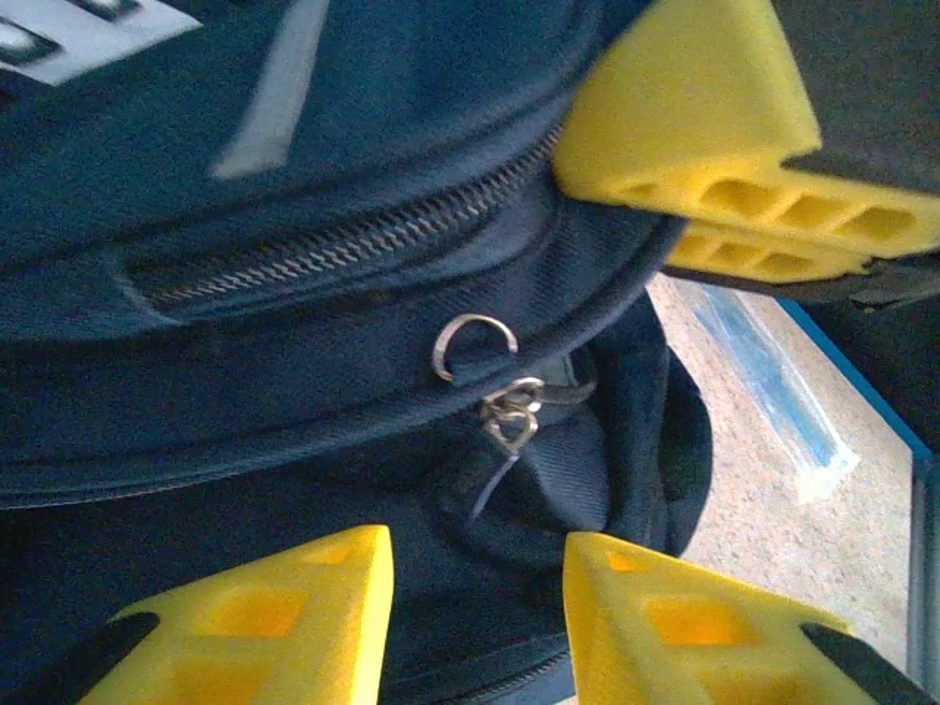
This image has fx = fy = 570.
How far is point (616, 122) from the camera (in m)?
0.090
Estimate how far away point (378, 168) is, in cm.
7.2
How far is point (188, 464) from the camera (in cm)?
9.3
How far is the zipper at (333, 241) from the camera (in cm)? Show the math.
Real span ≈ 6.0 cm
Endpoints: (149, 303), (539, 173)
Span in the image = √((539 − 149)² + (303 − 173)²) = 411 px
Depth = focal length × real span ÷ span in the image = 570 × 6.0 ÷ 411 = 8.3 cm
